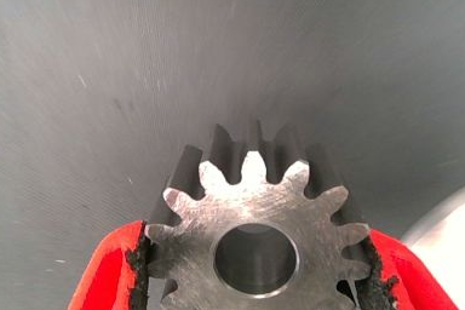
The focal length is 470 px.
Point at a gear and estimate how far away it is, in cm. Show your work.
Position in the image: (251, 257)
Endpoints: (188, 307), (318, 188)
Size in the image = √((318 - 188)² + (307 - 188)²) = 176 px
True size ≈ 3.4 cm
Distance from the camera = focal length · true size / size in the image = 470 · 3.4 / 176 = 9.1 cm
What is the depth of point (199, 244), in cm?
8.5
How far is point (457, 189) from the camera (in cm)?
13.6
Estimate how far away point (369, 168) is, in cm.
13.6
